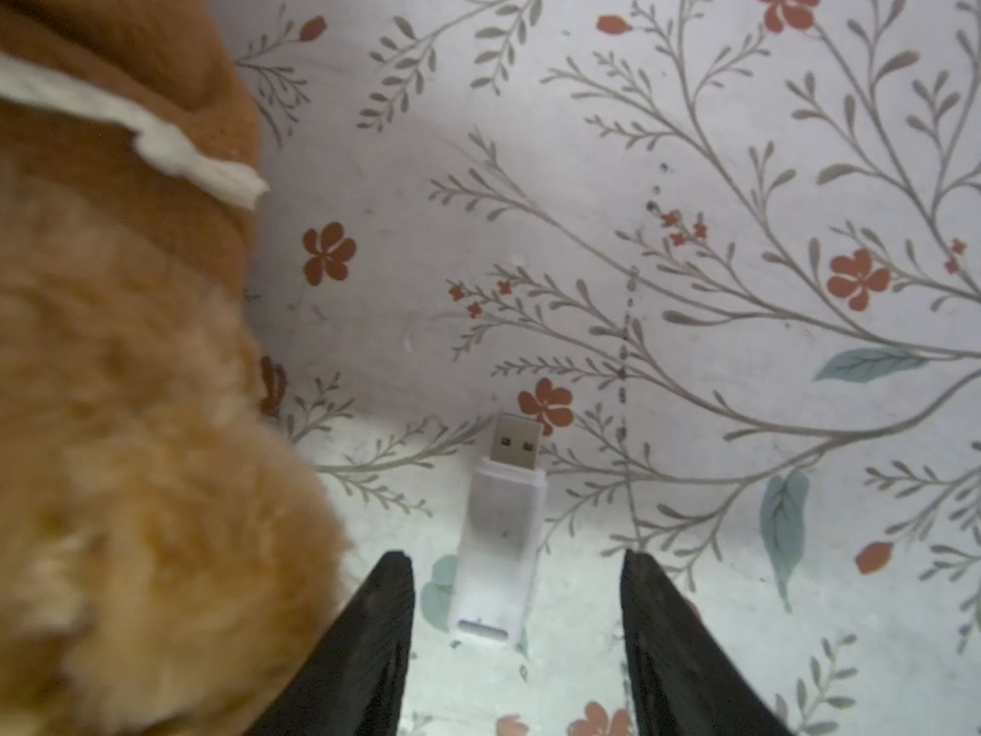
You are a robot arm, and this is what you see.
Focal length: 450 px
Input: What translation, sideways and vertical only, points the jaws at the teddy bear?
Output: Left: 2.1 in, up: 2.2 in.
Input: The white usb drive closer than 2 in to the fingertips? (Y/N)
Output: Y.
